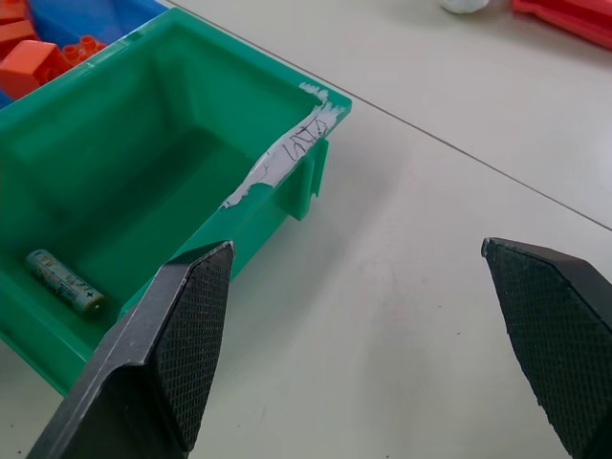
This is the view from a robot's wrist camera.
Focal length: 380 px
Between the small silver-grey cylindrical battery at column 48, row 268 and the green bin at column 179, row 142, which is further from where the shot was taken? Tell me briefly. The green bin.
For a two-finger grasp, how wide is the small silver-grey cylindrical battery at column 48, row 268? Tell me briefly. 1.3 centimeters or so.
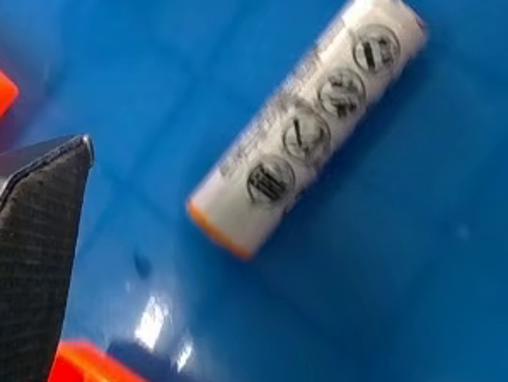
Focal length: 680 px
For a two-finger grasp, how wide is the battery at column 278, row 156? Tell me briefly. 1.3 centimeters or so.
